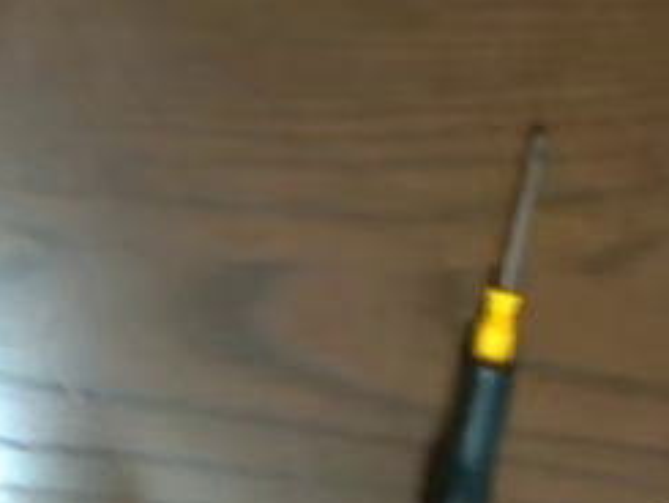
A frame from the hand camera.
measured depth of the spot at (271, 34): 275 millimeters
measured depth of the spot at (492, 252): 303 millimeters
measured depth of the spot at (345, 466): 312 millimeters
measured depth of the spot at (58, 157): 272 millimeters
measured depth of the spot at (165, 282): 286 millimeters
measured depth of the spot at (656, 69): 298 millimeters
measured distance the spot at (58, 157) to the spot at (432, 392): 148 millimeters
